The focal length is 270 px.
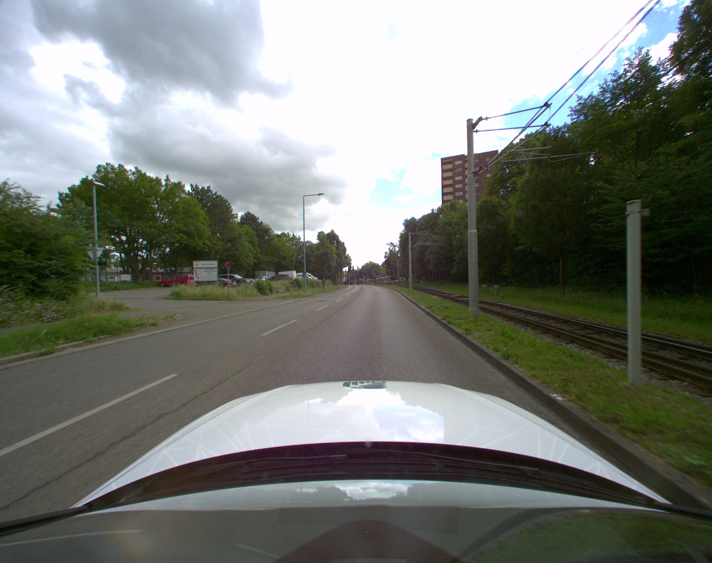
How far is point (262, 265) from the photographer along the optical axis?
204 ft

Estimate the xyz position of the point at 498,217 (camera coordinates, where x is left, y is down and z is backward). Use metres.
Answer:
(-14.01, -6.31, -27.20)

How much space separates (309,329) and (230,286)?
17178 millimetres

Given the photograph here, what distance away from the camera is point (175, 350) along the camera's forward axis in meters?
6.02

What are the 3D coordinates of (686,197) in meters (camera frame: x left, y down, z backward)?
(-14.06, -3.50, -11.49)

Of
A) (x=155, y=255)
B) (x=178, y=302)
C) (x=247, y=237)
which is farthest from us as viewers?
(x=247, y=237)

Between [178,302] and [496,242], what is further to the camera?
[496,242]

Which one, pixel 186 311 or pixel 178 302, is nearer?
pixel 186 311

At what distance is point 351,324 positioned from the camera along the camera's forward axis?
9311mm

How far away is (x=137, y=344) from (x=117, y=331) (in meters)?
1.43

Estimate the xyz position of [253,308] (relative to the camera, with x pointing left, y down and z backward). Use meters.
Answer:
(6.17, 1.61, -15.32)

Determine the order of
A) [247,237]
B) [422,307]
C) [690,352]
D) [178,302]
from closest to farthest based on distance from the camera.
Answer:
[690,352] → [422,307] → [178,302] → [247,237]

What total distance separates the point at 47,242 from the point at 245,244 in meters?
39.2

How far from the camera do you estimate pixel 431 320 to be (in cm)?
980

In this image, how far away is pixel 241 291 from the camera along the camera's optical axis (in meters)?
23.5

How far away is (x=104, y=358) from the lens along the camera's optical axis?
5367 mm

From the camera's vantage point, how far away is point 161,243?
38292 mm

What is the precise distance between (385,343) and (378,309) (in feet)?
24.2

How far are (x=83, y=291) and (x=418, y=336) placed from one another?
1510 centimetres

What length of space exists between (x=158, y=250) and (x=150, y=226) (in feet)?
31.7

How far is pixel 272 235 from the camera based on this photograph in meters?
73.7

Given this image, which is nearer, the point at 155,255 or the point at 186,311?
the point at 186,311

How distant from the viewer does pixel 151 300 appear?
21.0 m
